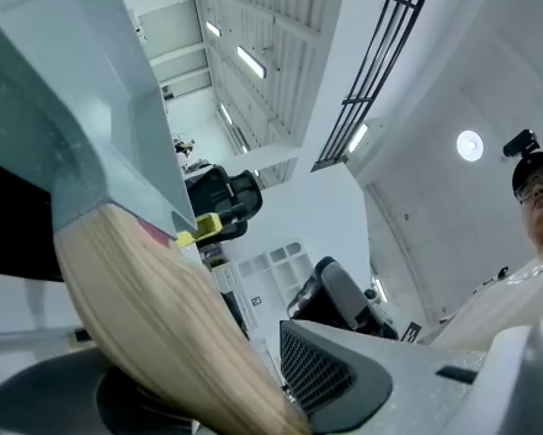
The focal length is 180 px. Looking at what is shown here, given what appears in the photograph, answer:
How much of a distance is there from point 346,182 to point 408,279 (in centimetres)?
445.8

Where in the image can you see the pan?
[40,80]

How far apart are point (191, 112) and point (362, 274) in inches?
243.81

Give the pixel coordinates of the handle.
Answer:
(175, 327)

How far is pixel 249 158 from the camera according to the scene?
2.720 meters

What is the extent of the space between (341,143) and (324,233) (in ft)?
5.887

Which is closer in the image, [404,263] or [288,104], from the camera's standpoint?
[288,104]

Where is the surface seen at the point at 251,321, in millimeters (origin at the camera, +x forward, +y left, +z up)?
(2448, 262, -1507)

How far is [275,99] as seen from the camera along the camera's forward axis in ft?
10.594

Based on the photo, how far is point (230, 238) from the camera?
3.363 ft

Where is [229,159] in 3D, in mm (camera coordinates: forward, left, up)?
(2682, 610, 873)

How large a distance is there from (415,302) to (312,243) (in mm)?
5323

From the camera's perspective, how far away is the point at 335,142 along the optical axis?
11.047 feet

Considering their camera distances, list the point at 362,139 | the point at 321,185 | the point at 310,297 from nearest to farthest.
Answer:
the point at 310,297
the point at 321,185
the point at 362,139

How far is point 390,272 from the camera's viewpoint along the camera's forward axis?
612.9 centimetres

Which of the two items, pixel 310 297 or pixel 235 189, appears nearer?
pixel 310 297

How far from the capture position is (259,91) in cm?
359.1

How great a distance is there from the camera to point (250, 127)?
4.689 meters

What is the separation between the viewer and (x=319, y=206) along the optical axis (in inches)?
134.29
